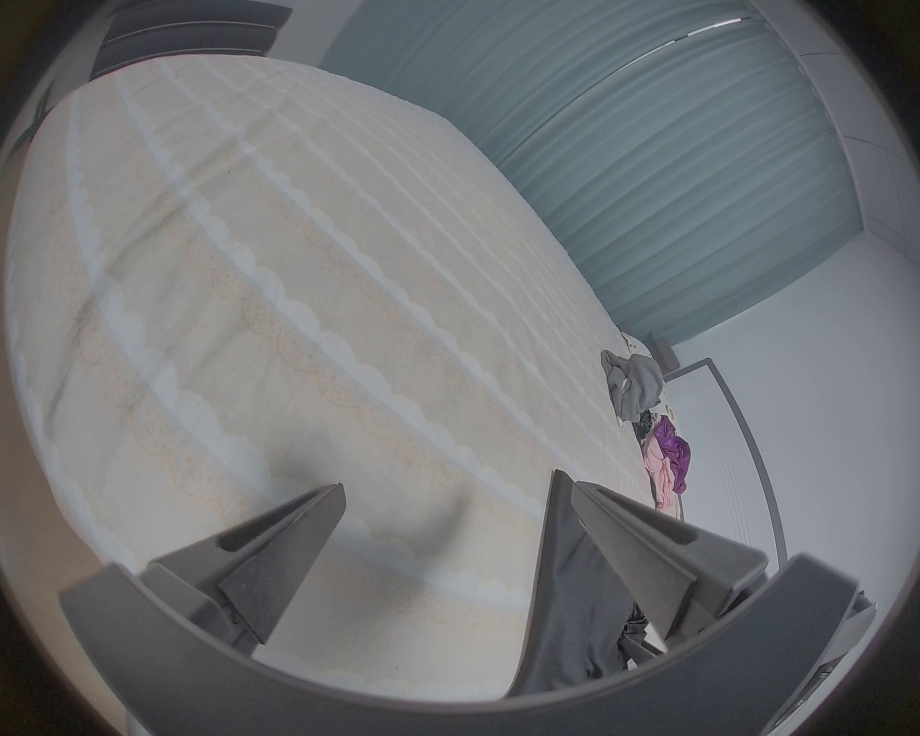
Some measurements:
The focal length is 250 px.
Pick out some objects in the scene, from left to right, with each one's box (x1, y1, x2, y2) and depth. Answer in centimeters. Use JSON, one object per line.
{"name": "gray cloth", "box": [601, 350, 664, 422], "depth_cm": 51.1}
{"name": "black fabric", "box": [633, 410, 654, 444], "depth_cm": 60.6}
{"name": "pink cloth", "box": [643, 434, 675, 510], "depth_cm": 55.6}
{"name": "purple cloth", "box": [653, 417, 690, 494], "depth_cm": 55.5}

